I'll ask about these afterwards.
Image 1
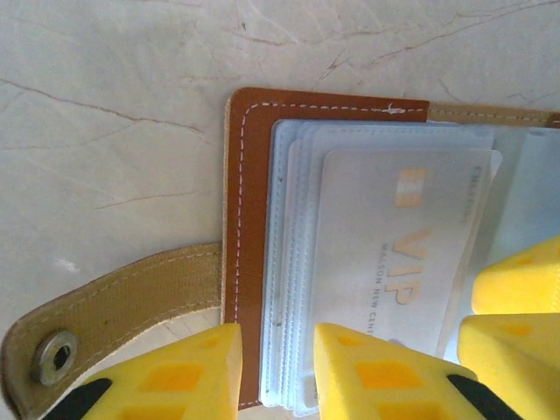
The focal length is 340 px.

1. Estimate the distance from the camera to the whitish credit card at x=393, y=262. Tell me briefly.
Close to 10.2cm.
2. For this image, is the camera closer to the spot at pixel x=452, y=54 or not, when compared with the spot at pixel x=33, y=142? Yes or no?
no
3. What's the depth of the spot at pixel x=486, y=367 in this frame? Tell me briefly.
Approximately 8.0cm.
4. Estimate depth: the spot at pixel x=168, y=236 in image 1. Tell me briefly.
It's about 9.2cm away.
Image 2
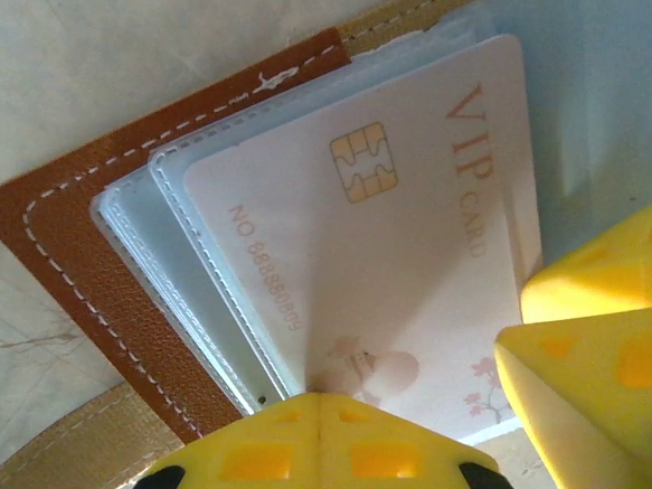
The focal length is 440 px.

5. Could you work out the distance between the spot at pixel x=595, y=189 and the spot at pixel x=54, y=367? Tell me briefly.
Close to 11.1cm.
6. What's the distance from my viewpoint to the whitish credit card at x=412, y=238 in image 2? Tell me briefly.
Maybe 7.8cm.
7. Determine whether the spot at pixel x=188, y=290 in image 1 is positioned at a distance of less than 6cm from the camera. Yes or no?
no
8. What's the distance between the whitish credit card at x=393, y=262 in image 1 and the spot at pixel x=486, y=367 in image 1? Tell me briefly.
The distance is about 3.4cm.
